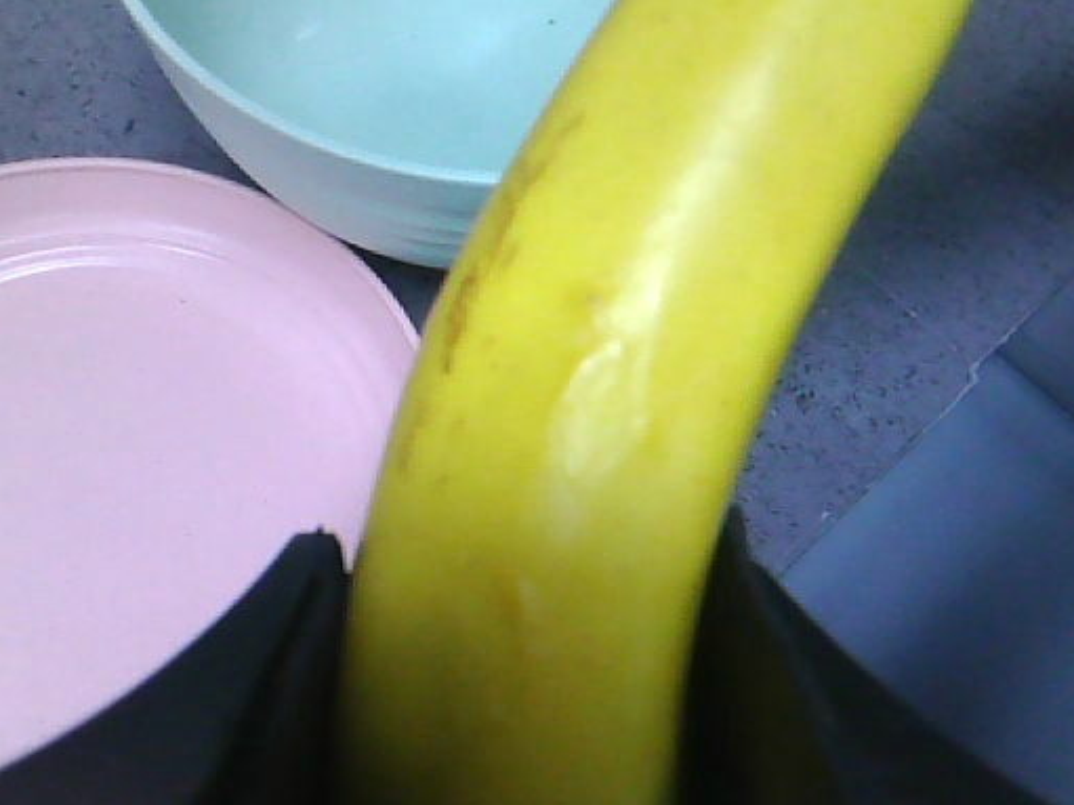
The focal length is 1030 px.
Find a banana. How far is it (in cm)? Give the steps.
Pixel: (644, 417)
Endpoints: (424, 346), (742, 458)
Apparent span = √((742 − 424)² + (458 − 346)²) = 337 px
True span ≈ 3.5 cm
Distance from the camera = focal length × true span ÷ apparent span = 1030 × 3.5 ÷ 337 = 10.7 cm
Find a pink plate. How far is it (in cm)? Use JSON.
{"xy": [53, 457], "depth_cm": 28.0}
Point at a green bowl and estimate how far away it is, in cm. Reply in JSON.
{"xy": [345, 57], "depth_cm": 34.2}
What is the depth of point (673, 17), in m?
0.11
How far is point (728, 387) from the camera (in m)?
0.10
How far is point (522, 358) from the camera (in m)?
0.10
